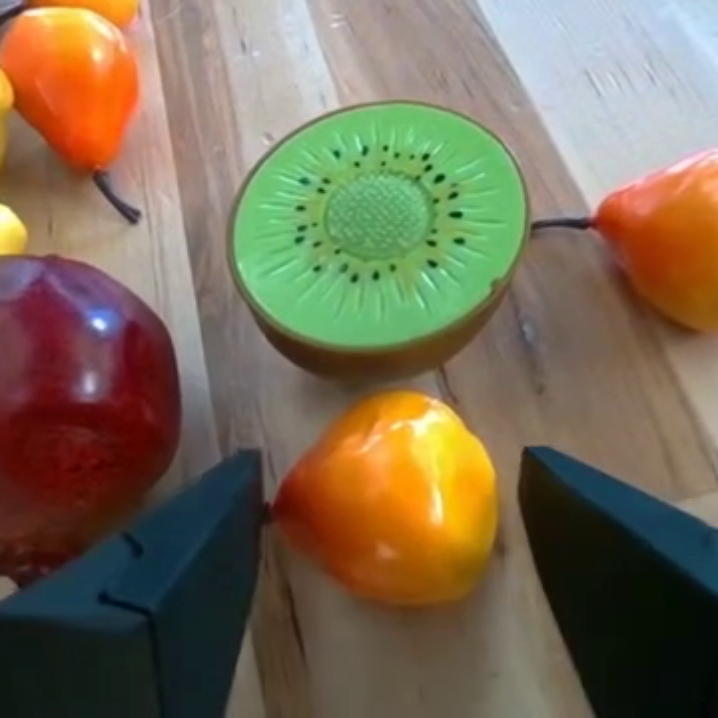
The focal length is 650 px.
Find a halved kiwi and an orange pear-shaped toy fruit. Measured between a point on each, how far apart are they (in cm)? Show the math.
Halved kiwi: at (379, 212), depth ≈ 10.7 cm
Orange pear-shaped toy fruit: at (383, 507), depth ≈ 9.0 cm
Gap across the image ≈ 4.5 cm
Depth gap = 10.7 - 9.0 = 1.7 cm
Straight-line distance = sqrt(gap across the image^2 + depth gap^2) = sqrt(4.5^2 + 1.7^2) = 4.8 cm
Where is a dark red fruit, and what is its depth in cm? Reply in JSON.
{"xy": [24, 401], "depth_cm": 8.8}
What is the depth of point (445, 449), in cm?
9.5
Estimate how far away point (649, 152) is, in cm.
14.6
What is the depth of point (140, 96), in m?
0.17
